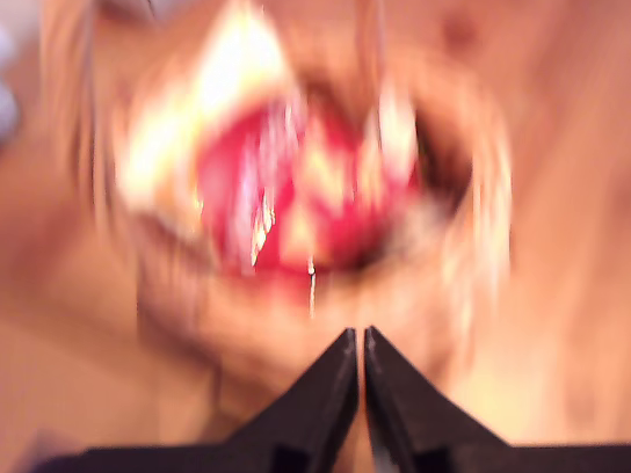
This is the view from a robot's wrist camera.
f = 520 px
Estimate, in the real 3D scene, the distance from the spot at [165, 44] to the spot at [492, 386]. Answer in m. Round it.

About 0.41 m, straight-line.

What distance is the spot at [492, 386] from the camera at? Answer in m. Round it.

It's 0.30 m away.

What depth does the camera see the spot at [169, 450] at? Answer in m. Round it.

I'd say 0.06 m.

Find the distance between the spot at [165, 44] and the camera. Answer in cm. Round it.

Depth: 50 cm.

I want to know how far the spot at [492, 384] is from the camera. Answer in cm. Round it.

I'd estimate 30 cm.

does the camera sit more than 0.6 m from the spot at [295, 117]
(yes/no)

no

